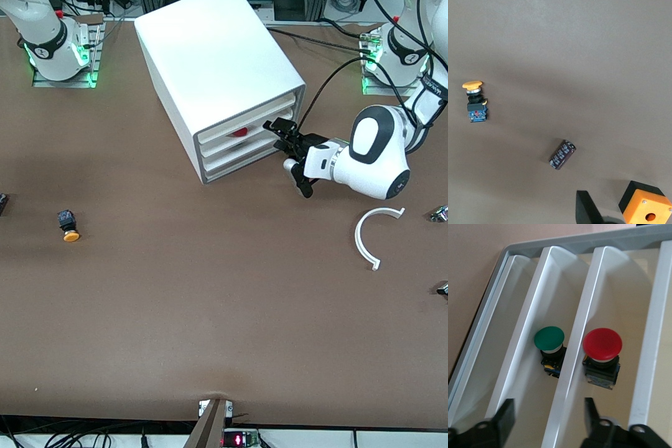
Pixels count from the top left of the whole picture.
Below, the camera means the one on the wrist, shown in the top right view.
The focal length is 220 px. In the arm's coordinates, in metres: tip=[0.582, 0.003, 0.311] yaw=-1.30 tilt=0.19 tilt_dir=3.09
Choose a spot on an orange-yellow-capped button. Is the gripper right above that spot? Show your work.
Orange-yellow-capped button: at (475, 102)
Spot straight below the gripper: (530, 100)
Gap right in the image ≈ -0.108 m
Gap up in the image ≈ 0.000 m
Image right, in the arm's axes = (cos(yaw), sin(yaw)) = (cos(-1.30), sin(-1.30)) = (0.267, -0.964)
Image up, in the arm's axes = (-sin(yaw), cos(yaw)) = (0.964, 0.267)
Move = gap right · image right + gap up · image up = -0.108 · (0.267, -0.964) + 0.000 · (0.964, 0.267) = (-0.029, 0.104) m
New position = tip + move = (0.582, 0.003) + (-0.029, 0.104) = (0.553, 0.107) m
Distance to move = √((-0.029)² + 0.104²) = 0.108 m
Lined up (within 0.02 m)? 0.108 ≥ 0.02, so no
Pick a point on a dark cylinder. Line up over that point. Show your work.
Dark cylinder: at (562, 154)
Spot straight below the gripper: (530, 100)
Gap right in the image ≈ 0.068 m
Gap up in the image ≈ -0.112 m
Image right, in the arm's axes = (cos(yaw), sin(yaw)) = (cos(-1.30), sin(-1.30)) = (0.267, -0.964)
Image up, in the arm's axes = (-sin(yaw), cos(yaw)) = (0.964, 0.267)
Move = gap right · image right + gap up · image up = 0.068 · (0.267, -0.964) + (-0.112) · (0.964, 0.267) = (-0.090, -0.095) m
New position = tip + move = (0.582, 0.003) + (-0.090, -0.095) = (0.492, -0.092) m
Distance to move = √((-0.090)² + (-0.095)²) = 0.131 m
Lined up already (within 0.02 m)? 0.131 ≥ 0.02, so no
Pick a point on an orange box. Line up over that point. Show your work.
Orange box: at (646, 209)
Spot straight below the gripper: (530, 100)
Gap right in the image ≈ 0.243 m
Gap up in the image ≈ -0.218 m
Image right, in the arm's axes = (cos(yaw), sin(yaw)) = (cos(-1.30), sin(-1.30)) = (0.267, -0.964)
Image up, in the arm's axes = (-sin(yaw), cos(yaw)) = (0.964, 0.267)
Move = gap right · image right + gap up · image up = 0.243 · (0.267, -0.964) + (-0.218) · (0.964, 0.267) = (-0.145, -0.292) m
New position = tip + move = (0.582, 0.003) + (-0.145, -0.292) = (0.437, -0.289) m
Distance to move = √((-0.145)² + (-0.292)²) = 0.326 m
Lined up already (within 0.02 m)? 0.326 ≥ 0.02, so no
